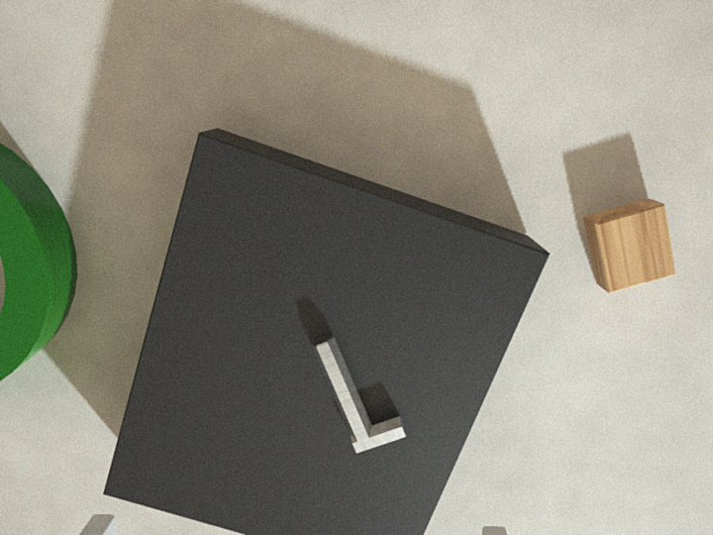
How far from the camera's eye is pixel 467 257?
0.214 metres

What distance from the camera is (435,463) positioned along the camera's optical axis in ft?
0.779

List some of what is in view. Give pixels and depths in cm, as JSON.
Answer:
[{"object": "block", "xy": [630, 245], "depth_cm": 23.0}, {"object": "box", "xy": [257, 374], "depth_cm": 22.7}, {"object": "hex key", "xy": [352, 400], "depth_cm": 22.1}]

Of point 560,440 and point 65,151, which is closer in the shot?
point 65,151

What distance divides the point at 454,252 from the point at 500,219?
39mm

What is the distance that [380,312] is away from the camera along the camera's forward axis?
0.220 meters

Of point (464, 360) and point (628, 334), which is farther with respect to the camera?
point (628, 334)

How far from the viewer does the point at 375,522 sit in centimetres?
24.5

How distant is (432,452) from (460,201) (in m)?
0.100

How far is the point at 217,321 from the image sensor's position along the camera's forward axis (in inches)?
8.69

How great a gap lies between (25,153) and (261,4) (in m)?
0.109

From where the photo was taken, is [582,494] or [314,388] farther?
[582,494]

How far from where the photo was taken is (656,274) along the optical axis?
9.17 inches

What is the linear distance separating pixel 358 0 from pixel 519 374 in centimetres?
16.6

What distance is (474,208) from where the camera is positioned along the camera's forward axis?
0.785 feet

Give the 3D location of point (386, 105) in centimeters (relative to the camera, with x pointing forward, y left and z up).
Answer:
(22.8, -1.2, 6.2)

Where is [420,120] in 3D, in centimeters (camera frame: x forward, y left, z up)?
(23.0, -2.5, 5.7)

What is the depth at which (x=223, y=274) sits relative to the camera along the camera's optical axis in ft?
0.707
